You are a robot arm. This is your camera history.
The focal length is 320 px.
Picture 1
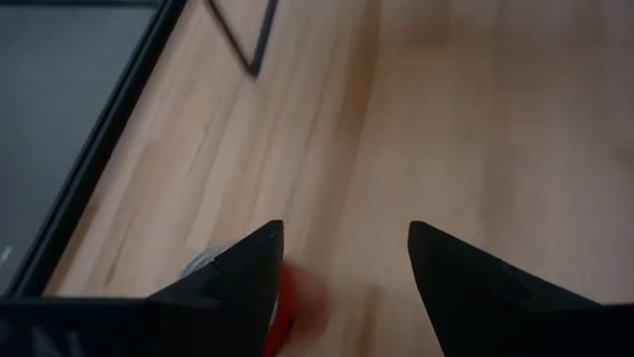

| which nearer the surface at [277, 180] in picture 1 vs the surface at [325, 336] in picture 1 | surface at [325, 336] in picture 1 |
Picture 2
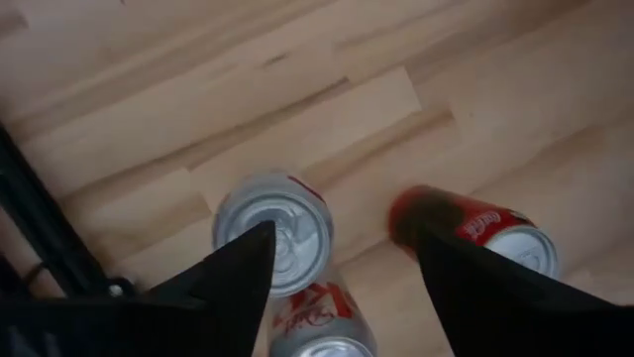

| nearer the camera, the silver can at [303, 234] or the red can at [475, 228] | silver can |
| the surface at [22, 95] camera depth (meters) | 0.235 |
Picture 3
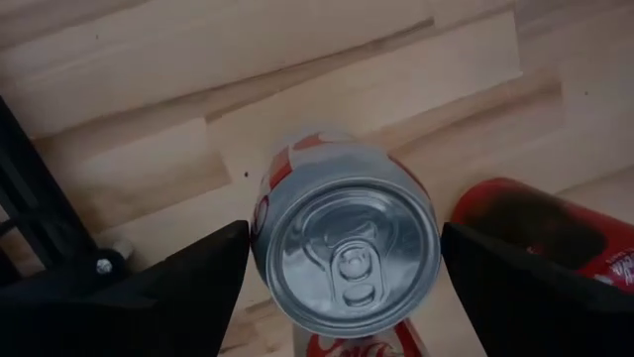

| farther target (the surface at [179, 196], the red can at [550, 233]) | surface at [179, 196] |
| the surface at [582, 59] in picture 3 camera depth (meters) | 0.213 |
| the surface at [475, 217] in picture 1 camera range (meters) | 0.258 |
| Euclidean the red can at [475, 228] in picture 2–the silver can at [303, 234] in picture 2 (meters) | 0.105 |
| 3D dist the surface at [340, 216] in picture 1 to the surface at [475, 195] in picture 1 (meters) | 0.113 |
